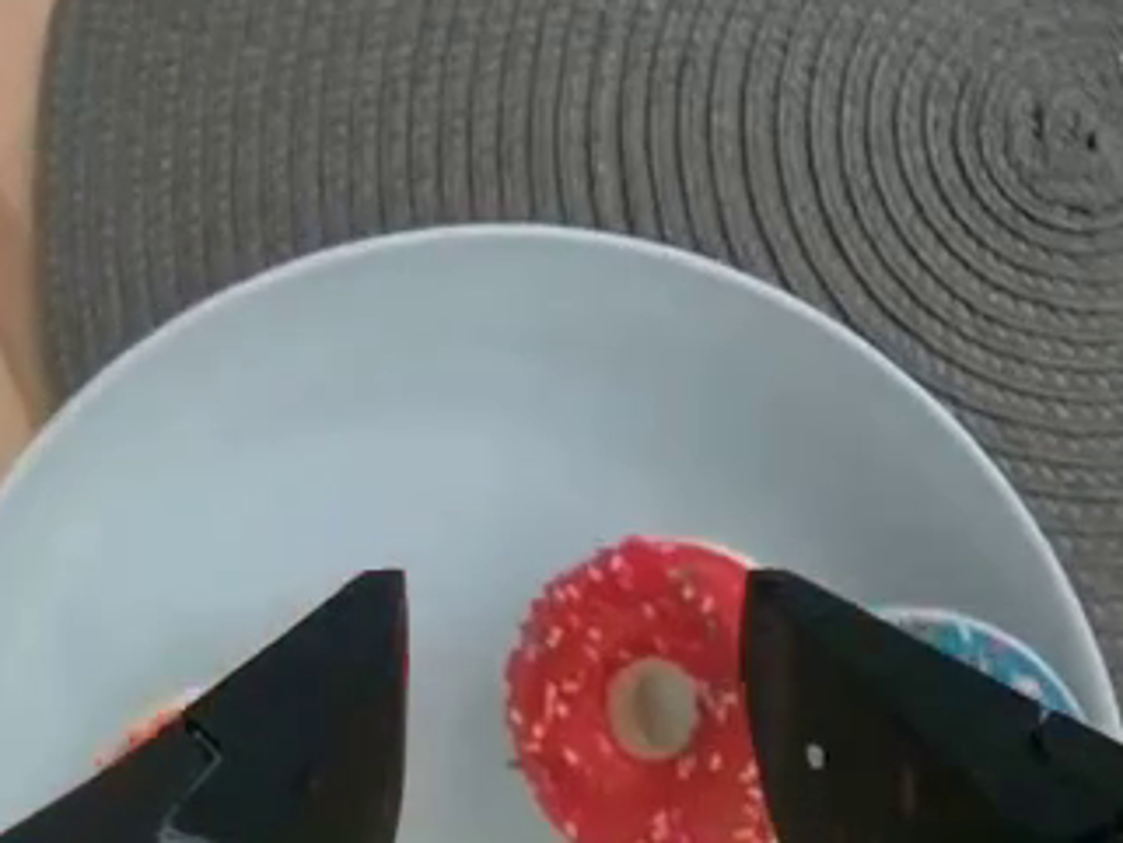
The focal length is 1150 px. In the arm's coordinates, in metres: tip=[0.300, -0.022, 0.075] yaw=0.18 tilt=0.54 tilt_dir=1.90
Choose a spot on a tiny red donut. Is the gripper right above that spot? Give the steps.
Tiny red donut: at (638, 704)
Going straight down, the gripper lands at: (595, 640)
Gap right in the picture: about 0.006 m
Gap up in the picture: about -0.008 m
Picture right, in the arm's axes = (cos(yaw), sin(yaw)) = (cos(0.18), sin(0.18)) = (0.984, 0.179)
Picture up, in the arm's axes = (-sin(yaw), cos(yaw)) = (-0.179, 0.984)
Move = gap right * picture right + gap up * picture up = 0.006 * (0.984, 0.179) + (-0.008) * (-0.179, 0.984) = (0.007, -0.007) m
Target = tip + move = (0.300, -0.022) + (0.007, -0.007) = (0.307, -0.029) m
Distance to move = sqrt(0.007^2 + (-0.007)^2) = 0.010 m
Lined up (within 0.02 m)? 0.010 < 0.02, so yes
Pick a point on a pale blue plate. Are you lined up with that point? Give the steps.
Pale blue plate: at (425, 414)
Going straight down, the gripper lands at: (595, 640)
Gap right in the picture: about -0.029 m
Gap up in the picture: about 0.039 m
Picture right, in the arm's axes = (cos(yaw), sin(yaw)) = (cos(0.18), sin(0.18)) = (0.984, 0.179)
Picture up, in the arm's axes = (-sin(yaw), cos(yaw)) = (-0.179, 0.984)
Move = gap right * picture right + gap up * picture up = -0.029 * (0.984, 0.179) + 0.039 * (-0.179, 0.984) = (-0.036, 0.033) m
Target = tip + move = (0.300, -0.022) + (-0.036, 0.033) = (0.264, 0.011) m
Distance to move = sqrt((-0.036)^2 + 0.033^2) = 0.049 m
Lined up (within 0.02 m)? 0.049 >= 0.02, so no
